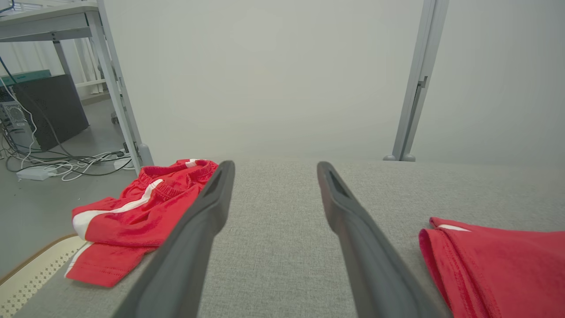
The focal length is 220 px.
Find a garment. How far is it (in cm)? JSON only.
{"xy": [124, 224], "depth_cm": 27.9}
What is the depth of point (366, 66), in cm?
63.5
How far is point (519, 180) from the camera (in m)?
0.369
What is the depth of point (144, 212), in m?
0.299
